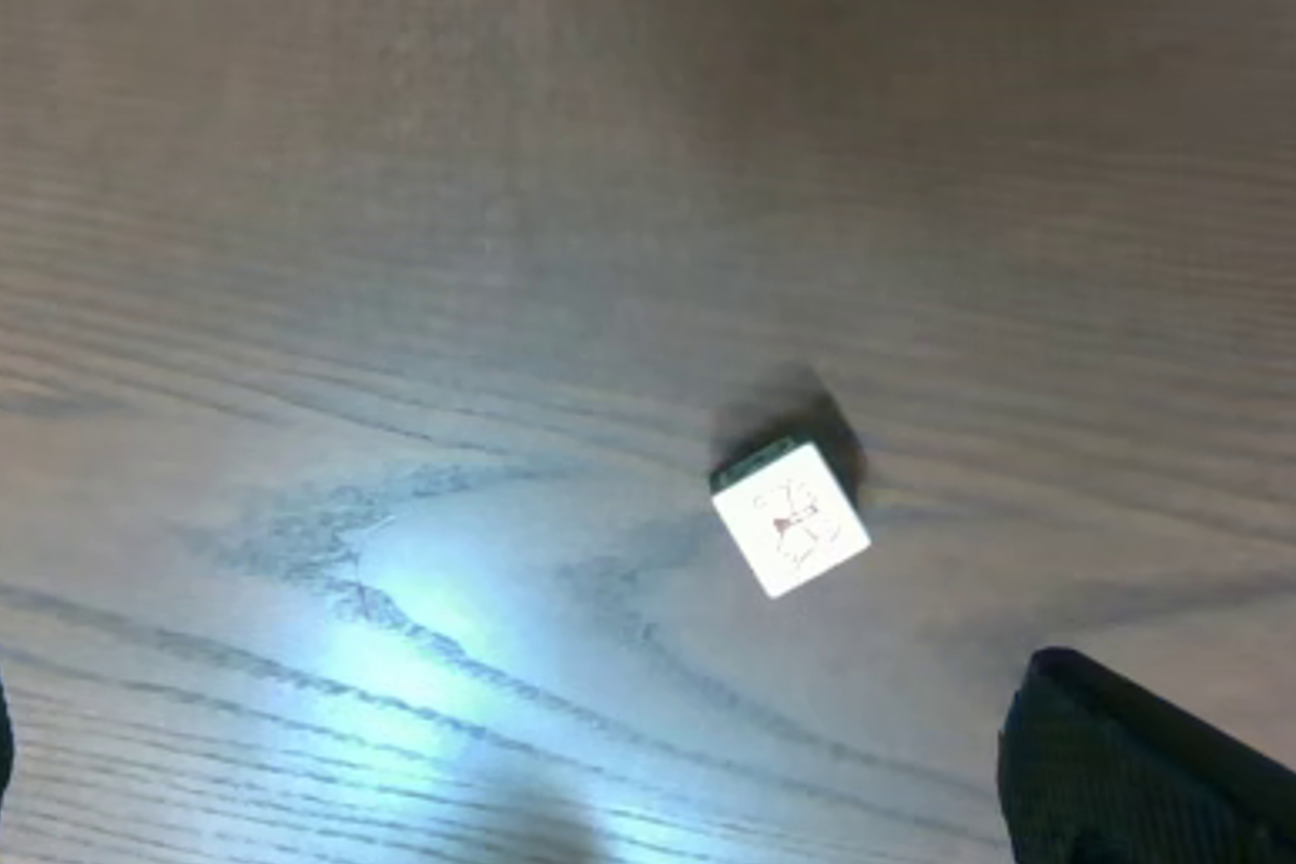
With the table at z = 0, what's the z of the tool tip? I'd estimate 22.4 centimetres.
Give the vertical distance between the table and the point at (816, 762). It's 0.0 centimetres up.
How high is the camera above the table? The camera is at 31.8 centimetres.
